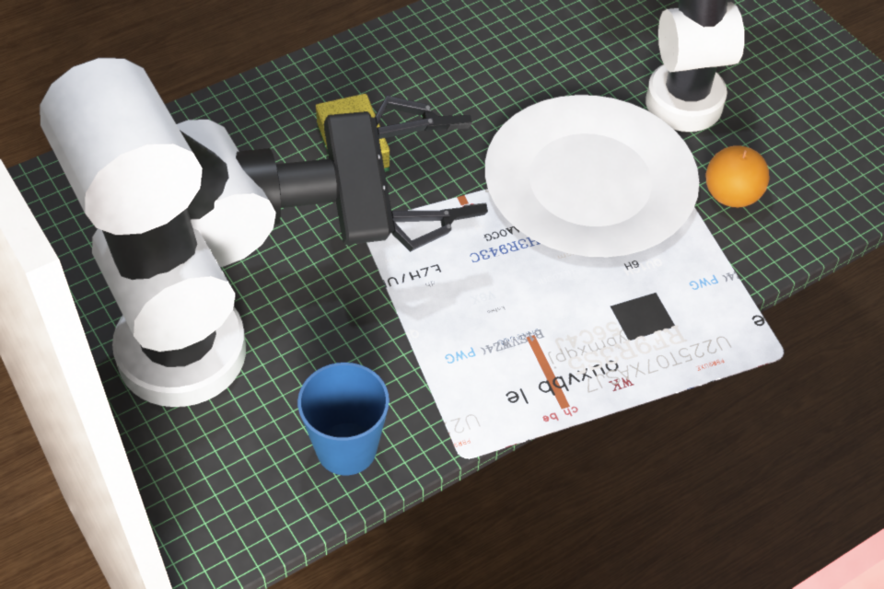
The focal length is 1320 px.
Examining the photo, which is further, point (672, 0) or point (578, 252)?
point (672, 0)

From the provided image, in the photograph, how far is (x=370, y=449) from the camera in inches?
50.93

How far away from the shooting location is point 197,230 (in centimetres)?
129.3

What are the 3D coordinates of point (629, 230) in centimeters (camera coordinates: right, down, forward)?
(21.5, -7.3, 150.9)

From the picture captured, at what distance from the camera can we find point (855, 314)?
2409 millimetres

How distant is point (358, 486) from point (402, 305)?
0.227 meters

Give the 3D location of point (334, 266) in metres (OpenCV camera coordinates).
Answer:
(-0.121, -0.032, 1.482)

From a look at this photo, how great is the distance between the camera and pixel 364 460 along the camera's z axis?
130.7 cm

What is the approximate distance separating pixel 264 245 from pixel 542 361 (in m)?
0.346

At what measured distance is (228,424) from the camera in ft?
4.456

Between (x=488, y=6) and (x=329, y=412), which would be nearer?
(x=329, y=412)

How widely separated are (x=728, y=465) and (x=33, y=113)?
59.85 inches

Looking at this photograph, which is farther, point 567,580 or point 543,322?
point 567,580

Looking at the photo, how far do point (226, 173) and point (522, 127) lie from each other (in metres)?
0.441

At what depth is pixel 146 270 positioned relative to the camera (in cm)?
121.8

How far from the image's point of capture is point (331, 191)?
1361mm

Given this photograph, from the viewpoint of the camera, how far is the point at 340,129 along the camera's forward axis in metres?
1.377

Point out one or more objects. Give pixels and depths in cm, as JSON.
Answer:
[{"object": "plate", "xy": [591, 176], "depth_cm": 156.4}]
